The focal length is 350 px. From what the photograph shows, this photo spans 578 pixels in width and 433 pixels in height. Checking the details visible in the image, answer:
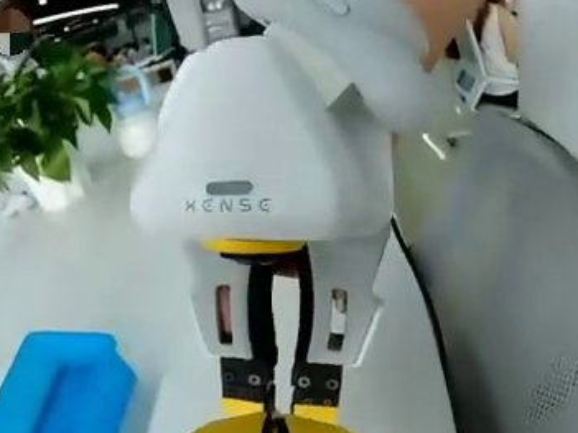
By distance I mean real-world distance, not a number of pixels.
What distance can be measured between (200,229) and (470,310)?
244 mm

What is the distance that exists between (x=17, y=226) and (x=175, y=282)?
52.8 cm

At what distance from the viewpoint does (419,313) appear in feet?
0.920

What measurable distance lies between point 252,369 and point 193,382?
0.490 feet

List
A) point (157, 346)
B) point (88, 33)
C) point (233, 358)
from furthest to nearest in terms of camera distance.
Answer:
1. point (88, 33)
2. point (157, 346)
3. point (233, 358)

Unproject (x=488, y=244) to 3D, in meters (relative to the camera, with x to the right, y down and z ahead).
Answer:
(0.152, 0.019, 0.233)

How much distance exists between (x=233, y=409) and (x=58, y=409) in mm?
232

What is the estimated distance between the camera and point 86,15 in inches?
150.95

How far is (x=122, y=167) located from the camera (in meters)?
0.697

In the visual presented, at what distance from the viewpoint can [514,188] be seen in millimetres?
210

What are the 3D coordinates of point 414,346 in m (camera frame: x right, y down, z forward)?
(0.103, 0.104, 0.254)

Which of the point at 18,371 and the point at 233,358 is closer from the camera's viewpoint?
the point at 233,358

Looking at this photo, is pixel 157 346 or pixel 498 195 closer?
pixel 498 195

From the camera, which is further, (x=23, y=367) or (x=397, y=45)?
(x=23, y=367)

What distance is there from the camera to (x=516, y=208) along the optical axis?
20.6cm

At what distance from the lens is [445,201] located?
30.3 cm

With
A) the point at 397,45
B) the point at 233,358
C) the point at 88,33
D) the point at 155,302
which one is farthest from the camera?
the point at 88,33

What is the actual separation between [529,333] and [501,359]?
33mm

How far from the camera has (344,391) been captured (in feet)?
0.772

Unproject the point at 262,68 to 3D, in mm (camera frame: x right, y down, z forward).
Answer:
(-5, -31, 68)

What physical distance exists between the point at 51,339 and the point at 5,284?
0.959 ft

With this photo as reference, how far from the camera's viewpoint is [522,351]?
175mm

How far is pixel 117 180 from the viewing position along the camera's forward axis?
64.8cm
